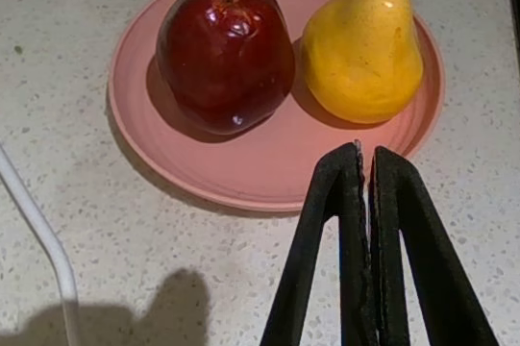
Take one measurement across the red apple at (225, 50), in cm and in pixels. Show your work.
Physical size ≈ 6.9 cm
Endpoints: (168, 84), (283, 18)
Size in pixels = sqrt((283 - 168)^2 + (84 - 18)^2) = 133 px
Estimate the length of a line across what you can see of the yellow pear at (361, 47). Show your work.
Physical size ≈ 6.5 cm
Endpoints: (302, 51), (417, 45)
Size in pixels = sqrt((417 - 302)^2 + (51 - 45)^2) = 115 px
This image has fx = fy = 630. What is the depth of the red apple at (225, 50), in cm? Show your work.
Depth = focal length * physical size / size in pixels = 630 * 6.9 / 133 = 32.7 cm
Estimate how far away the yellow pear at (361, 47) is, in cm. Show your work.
Depth = focal length * physical size / size in pixels = 630 * 6.5 / 115 = 35.6 cm
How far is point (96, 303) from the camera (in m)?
0.320
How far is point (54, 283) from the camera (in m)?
0.325
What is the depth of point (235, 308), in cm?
32.2
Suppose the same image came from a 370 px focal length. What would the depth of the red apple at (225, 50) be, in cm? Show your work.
Depth = focal length * physical size / size in pixels = 370 * 6.9 / 133 = 19.2 cm
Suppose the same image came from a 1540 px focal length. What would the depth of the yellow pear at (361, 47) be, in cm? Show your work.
Depth = focal length * physical size / size in pixels = 1540 * 6.5 / 115 = 87.0 cm
